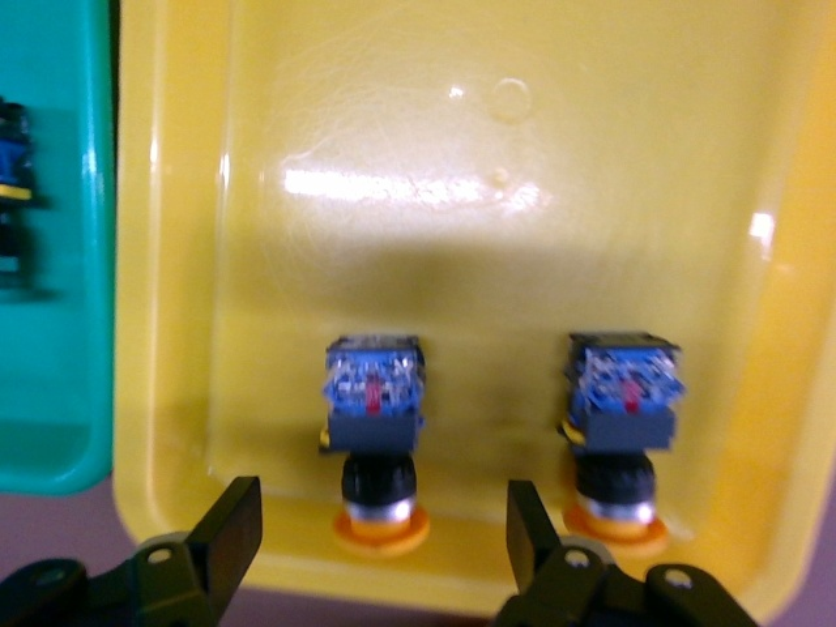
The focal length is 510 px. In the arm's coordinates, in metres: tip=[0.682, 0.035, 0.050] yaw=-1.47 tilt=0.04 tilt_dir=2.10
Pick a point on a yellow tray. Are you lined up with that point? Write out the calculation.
Yellow tray: pixel (489, 179)
Spot straight below the gripper: (393, 469)
Error right in the image ≈ 0.038 m
Error up in the image ≈ 0.107 m
Image right, in the arm's axes = (cos(yaw), sin(yaw)) = (cos(-1.47), sin(-1.47)) = (0.101, -0.995)
Image up, in the arm's axes = (-sin(yaw), cos(yaw)) = (0.995, 0.101)
Move = error right × image right + error up × image up = 0.038 × (0.101, -0.995) + 0.107 × (0.995, 0.101) = (0.110, -0.027) m
New position = tip + move = (0.682, 0.035) + (0.110, -0.027) = (0.792, 0.008) m
Distance to move = √(0.110² + (-0.027)²) = 0.113 m
Lined up (within 0.02 m)? 0.113 ≥ 0.02, so no
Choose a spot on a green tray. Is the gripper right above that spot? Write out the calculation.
Green tray: pixel (56, 323)
Spot straight below the gripper: (393, 469)
Error right in the image ≈ -0.139 m
Error up in the image ≈ 0.052 m
Image right, in the arm's axes = (cos(yaw), sin(yaw)) = (cos(-1.47), sin(-1.47)) = (0.101, -0.995)
Image up, in the arm's axes = (-sin(yaw), cos(yaw)) = (0.995, 0.101)
Move = error right × image right + error up × image up = -0.139 × (0.101, -0.995) + 0.052 × (0.995, 0.101) = (0.038, 0.144) m
New position = tip + move = (0.682, 0.035) + (0.038, 0.144) = (0.720, 0.179) m
Distance to move = √(0.038² + 0.144²) = 0.149 m
Lined up (within 0.02 m)? 0.149 ≥ 0.02, so no
